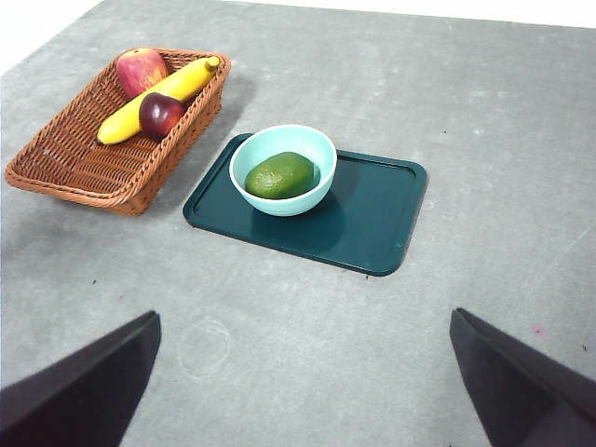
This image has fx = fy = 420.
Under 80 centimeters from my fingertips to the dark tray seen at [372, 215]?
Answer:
yes
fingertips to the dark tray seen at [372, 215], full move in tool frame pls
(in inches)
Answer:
right 3.0 inches, then down 3.6 inches, then forward 13.4 inches
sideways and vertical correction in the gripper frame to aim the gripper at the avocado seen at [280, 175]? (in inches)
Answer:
left 1.1 inches, then down 1.8 inches
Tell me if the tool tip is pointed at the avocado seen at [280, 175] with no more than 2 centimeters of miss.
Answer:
no
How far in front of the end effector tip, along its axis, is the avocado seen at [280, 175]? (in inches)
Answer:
13.5 inches
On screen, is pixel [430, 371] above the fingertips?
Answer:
no
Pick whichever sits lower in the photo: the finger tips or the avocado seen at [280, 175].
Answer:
the finger tips
